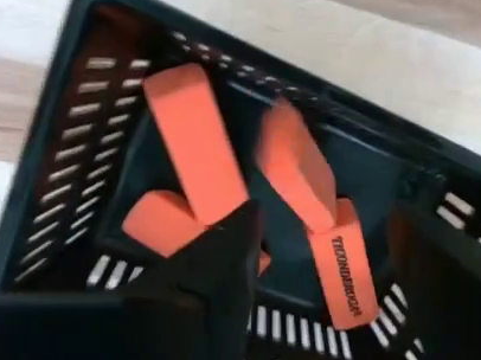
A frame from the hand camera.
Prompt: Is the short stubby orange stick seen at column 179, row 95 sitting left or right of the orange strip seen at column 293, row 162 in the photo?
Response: left

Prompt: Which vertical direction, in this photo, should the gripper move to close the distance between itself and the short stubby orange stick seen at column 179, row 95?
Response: up

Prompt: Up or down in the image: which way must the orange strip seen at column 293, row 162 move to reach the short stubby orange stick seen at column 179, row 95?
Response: up

